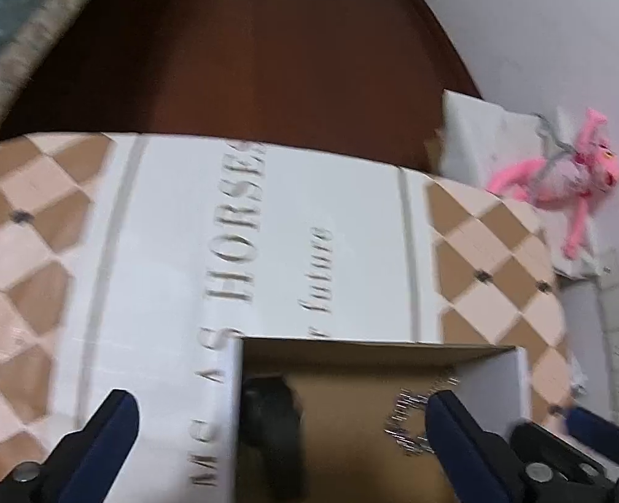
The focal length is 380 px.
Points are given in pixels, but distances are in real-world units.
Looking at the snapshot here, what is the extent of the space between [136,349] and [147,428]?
0.167 feet

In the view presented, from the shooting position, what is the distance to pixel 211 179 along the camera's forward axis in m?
0.278

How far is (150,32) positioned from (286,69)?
1.512 ft

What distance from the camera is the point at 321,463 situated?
0.212 metres

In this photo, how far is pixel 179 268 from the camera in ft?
0.796

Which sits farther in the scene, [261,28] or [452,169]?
[261,28]

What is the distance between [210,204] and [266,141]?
0.667 meters

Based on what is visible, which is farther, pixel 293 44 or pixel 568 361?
pixel 293 44

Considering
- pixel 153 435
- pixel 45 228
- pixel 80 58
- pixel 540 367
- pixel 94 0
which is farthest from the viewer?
pixel 94 0

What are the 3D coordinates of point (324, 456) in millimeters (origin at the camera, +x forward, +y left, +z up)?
(214, -11, -129)

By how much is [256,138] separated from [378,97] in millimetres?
430

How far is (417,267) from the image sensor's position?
29.2 cm

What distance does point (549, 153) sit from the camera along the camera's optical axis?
0.747 metres

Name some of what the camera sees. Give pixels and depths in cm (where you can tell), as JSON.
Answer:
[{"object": "open cardboard box", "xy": [228, 459], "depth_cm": 14.1}, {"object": "table", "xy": [19, 300], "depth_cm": 20.2}, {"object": "black band", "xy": [277, 435]}, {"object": "pink plush toy", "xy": [560, 177], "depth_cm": 67.7}, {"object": "silver chain", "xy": [409, 419]}]

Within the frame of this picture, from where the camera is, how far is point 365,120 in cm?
101.2

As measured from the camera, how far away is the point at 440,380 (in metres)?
0.254

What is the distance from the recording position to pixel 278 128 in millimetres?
920

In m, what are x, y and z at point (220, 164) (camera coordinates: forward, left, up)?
(0.285, 0.068, 0.069)
